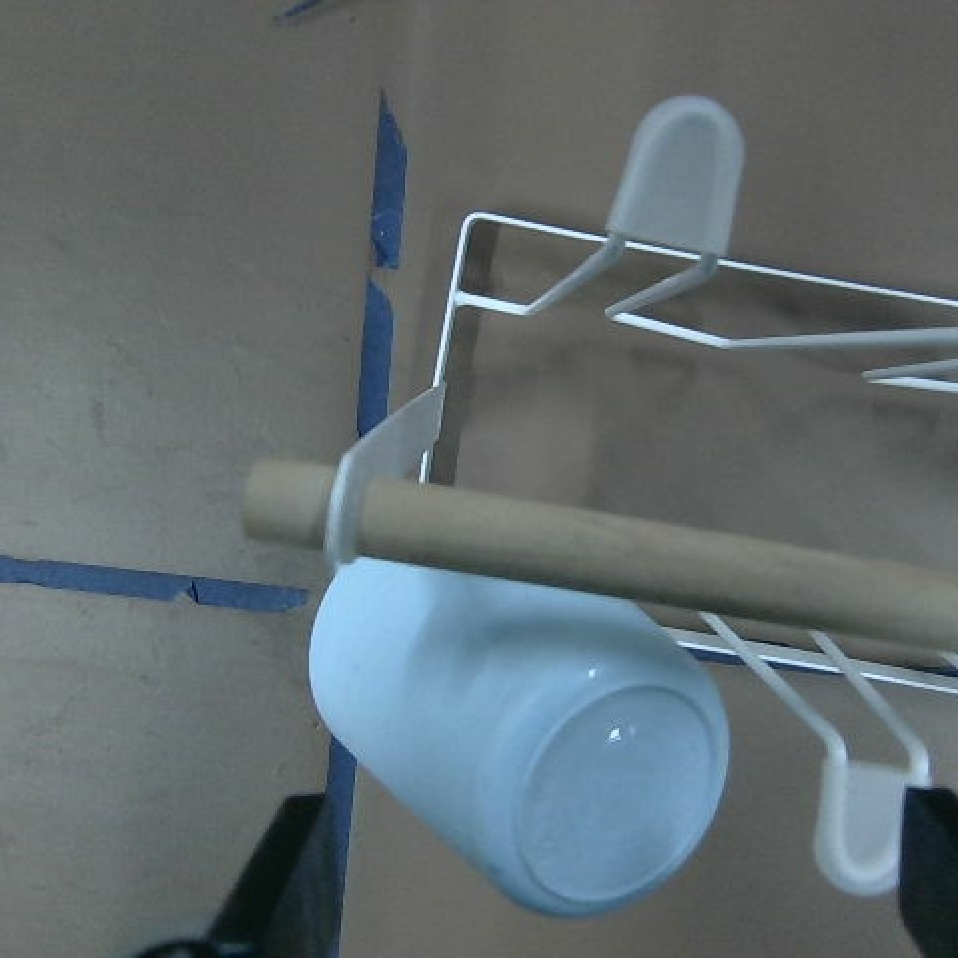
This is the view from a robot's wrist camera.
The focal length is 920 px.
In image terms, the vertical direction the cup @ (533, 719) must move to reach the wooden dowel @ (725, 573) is up.
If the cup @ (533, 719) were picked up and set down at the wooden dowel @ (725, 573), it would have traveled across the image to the right.
